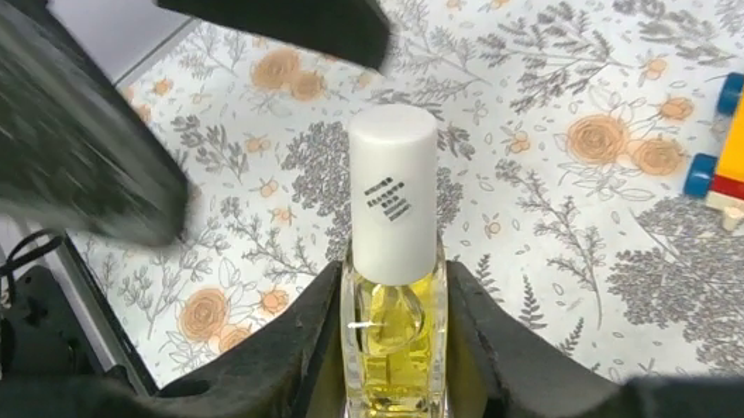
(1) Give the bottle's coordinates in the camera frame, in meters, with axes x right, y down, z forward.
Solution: -0.001, 0.012, 0.111
